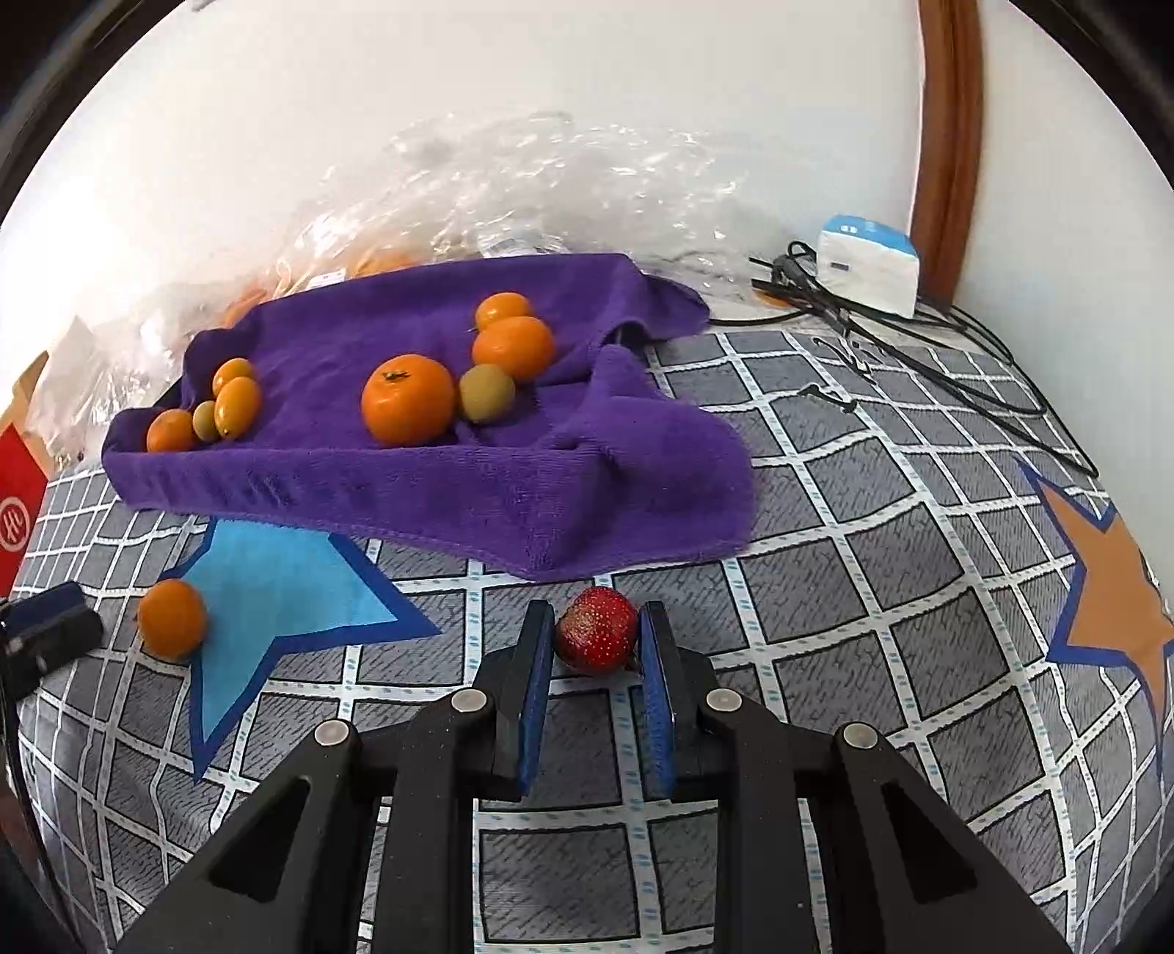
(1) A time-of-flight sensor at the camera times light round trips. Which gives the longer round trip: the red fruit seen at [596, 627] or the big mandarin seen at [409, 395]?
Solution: the big mandarin
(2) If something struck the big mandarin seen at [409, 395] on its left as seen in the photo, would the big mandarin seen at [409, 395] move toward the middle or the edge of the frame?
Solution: the middle
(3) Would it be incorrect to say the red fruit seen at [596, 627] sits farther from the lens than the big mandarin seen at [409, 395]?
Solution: yes
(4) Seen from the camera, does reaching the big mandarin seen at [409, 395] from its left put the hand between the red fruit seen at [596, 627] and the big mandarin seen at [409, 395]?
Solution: no
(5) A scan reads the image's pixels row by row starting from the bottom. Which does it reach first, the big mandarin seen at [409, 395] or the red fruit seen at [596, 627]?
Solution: the red fruit
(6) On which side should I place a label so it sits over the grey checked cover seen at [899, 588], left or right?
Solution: right
